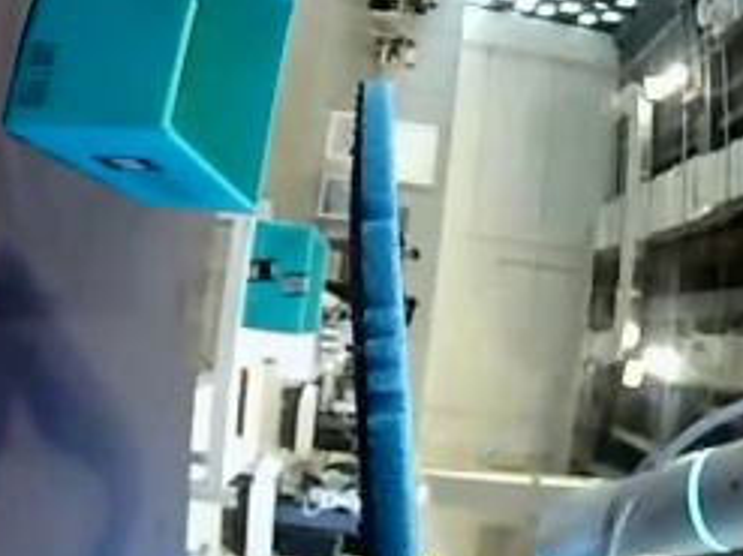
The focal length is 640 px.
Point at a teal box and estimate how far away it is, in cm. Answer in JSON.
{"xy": [290, 250], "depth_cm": 161.5}
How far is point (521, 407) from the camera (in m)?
7.428
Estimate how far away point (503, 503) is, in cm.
691.8
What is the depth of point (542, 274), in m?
7.470
